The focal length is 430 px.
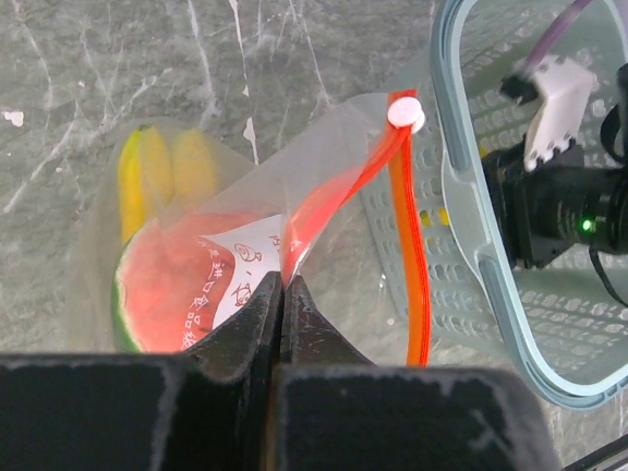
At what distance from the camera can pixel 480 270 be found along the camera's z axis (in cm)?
27.5

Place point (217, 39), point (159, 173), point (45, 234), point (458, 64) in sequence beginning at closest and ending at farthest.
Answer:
point (458, 64), point (45, 234), point (159, 173), point (217, 39)

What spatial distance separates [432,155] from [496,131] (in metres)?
0.179

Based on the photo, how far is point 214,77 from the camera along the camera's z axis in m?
0.368

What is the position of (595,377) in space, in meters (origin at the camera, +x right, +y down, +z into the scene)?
(0.190, 0.096, 0.291)

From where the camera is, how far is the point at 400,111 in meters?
0.191

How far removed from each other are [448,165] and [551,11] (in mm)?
179

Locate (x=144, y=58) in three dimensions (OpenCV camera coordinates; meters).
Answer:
(-0.139, -0.146, 0.344)

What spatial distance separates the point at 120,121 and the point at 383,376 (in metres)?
0.353

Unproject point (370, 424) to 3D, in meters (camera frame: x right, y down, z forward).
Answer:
(0.004, 0.015, 0.034)

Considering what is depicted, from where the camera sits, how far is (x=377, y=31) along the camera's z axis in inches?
17.58

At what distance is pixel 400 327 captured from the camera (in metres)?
0.433

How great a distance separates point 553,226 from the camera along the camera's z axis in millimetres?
307

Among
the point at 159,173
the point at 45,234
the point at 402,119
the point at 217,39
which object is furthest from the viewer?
the point at 217,39

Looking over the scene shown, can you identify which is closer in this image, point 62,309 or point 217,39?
point 62,309

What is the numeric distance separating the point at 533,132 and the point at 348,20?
0.233m

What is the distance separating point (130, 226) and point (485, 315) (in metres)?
0.274

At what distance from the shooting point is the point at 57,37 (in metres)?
0.318

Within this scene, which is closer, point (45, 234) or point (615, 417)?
point (45, 234)

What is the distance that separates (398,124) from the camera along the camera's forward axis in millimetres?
190

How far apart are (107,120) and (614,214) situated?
0.364 metres

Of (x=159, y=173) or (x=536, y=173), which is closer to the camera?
(x=536, y=173)

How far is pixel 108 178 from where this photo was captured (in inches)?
12.87
